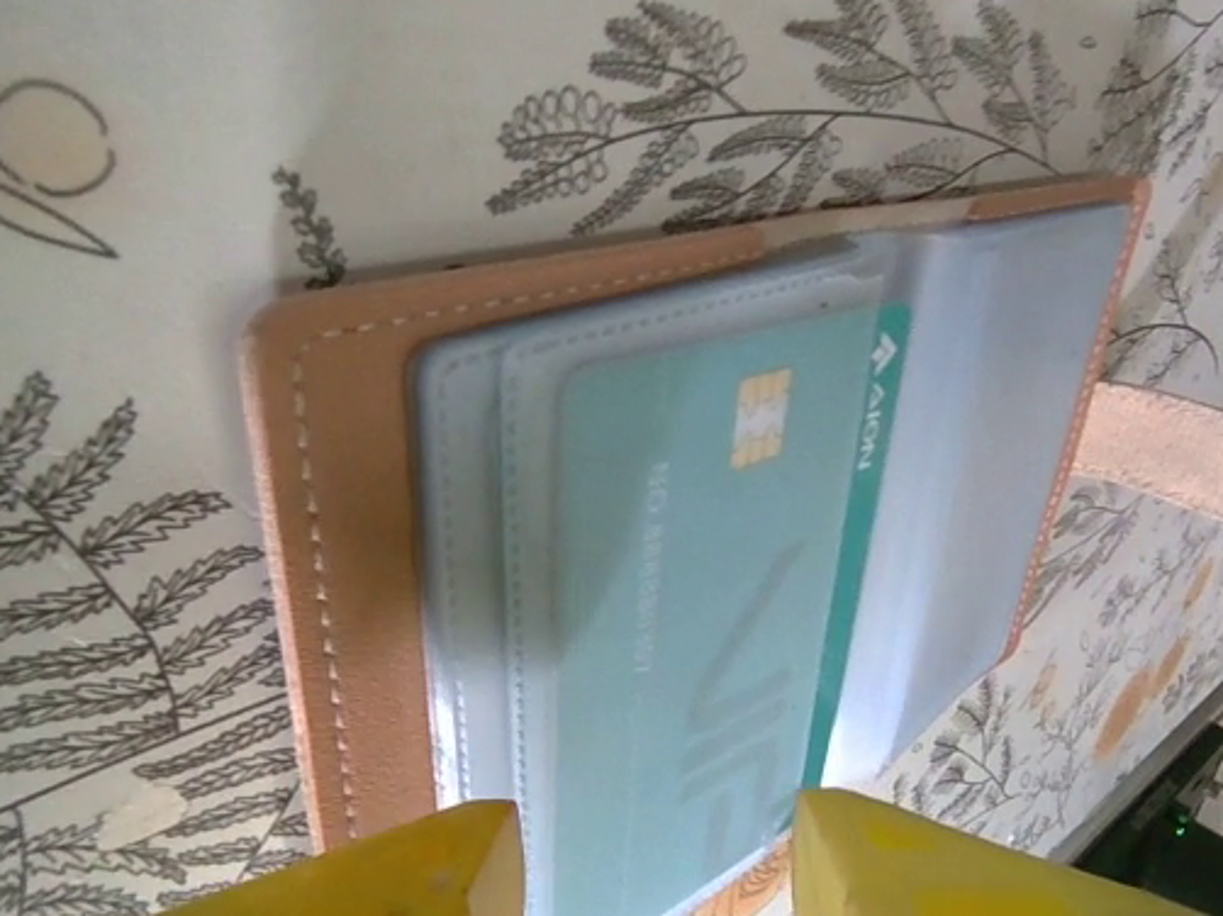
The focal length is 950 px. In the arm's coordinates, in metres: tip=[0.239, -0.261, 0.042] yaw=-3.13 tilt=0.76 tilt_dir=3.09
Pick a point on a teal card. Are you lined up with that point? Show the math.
Teal card: at (707, 639)
Spot straight below the gripper: (549, 752)
Gap right in the picture ≈ 0.024 m
Gap up in the picture ≈ 0.004 m
Picture right, in the arm's axes = (cos(yaw), sin(yaw)) = (cos(-3.13), sin(-3.13)) = (-1.000, -0.012)
Picture up, in the arm's axes = (-sin(yaw), cos(yaw)) = (0.012, -1.000)
Move = gap right × picture right + gap up × picture up = 0.024 × (-1.000, -0.012) + 0.004 × (0.012, -1.000) = (-0.024, -0.004) m
Goal = tip + move = (0.239, -0.261) + (-0.024, -0.004) = (0.215, -0.265) m
Length of the move = √((-0.024)² + (-0.004)²) = 0.024 m
Lined up (within 0.02 m)? 0.024 ≥ 0.02, so no
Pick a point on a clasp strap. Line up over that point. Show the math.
Clasp strap: at (1219, 464)
Spot straight below the gripper: (549, 752)
Gap right in the picture ≈ 0.142 m
Gap up in the picture ≈ -0.008 m, after correcting for the viewing angle (in raw pixels, the point is above the landing spot)
Picture right, in the arm's axes = (cos(yaw), sin(yaw)) = (cos(-3.13), sin(-3.13)) = (-1.000, -0.012)
Picture up, in the arm's axes = (-sin(yaw), cos(yaw)) = (0.012, -1.000)
Move = gap right × picture right + gap up × picture up = 0.142 × (-1.000, -0.012) + (-0.008) × (0.012, -1.000) = (-0.142, 0.006) m
Goal = tip + move = (0.239, -0.261) + (-0.142, 0.006) = (0.097, -0.255) m
Length of the move = √((-0.142)² + 0.006²) = 0.142 m
Lined up before the move (within 0.02 m)? 0.142 ≥ 0.02, so no
